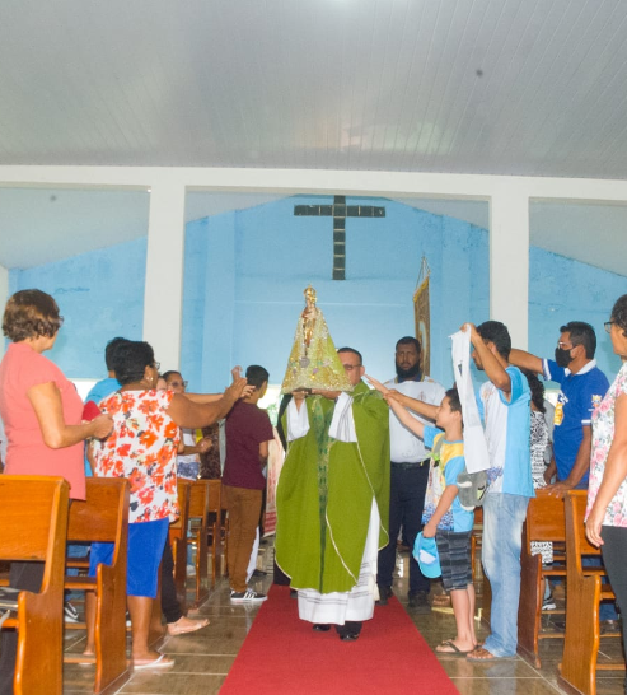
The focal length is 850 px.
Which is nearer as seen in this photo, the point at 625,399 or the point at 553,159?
the point at 625,399

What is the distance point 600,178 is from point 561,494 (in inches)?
200

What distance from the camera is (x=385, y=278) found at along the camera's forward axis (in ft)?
46.3

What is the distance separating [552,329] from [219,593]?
8.91 meters

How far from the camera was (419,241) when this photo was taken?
46.8ft

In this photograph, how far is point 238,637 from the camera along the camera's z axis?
480 cm

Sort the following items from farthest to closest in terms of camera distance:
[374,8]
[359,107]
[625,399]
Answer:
1. [359,107]
2. [374,8]
3. [625,399]

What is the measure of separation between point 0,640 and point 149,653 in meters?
1.04

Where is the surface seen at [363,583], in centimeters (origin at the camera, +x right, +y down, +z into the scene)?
(28, 134, 485)

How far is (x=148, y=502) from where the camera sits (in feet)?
13.5

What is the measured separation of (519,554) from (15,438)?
8.40 feet

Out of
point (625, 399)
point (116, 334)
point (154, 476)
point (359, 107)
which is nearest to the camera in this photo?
point (625, 399)

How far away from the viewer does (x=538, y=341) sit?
13.6 meters

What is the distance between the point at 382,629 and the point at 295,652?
0.79 m

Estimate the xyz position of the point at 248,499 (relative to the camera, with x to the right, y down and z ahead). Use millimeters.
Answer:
(-469, 1099, 6179)

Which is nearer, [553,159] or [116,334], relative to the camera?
[553,159]

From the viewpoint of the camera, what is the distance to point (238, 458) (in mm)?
6234

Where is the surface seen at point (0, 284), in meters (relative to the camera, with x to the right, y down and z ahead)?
(-4.72, -0.95, 12.95)

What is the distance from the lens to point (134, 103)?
7.37 meters

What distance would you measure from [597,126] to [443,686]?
5419mm

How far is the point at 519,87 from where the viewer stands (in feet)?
22.6

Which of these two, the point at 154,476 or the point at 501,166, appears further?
the point at 501,166

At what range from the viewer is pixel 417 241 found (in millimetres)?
14266
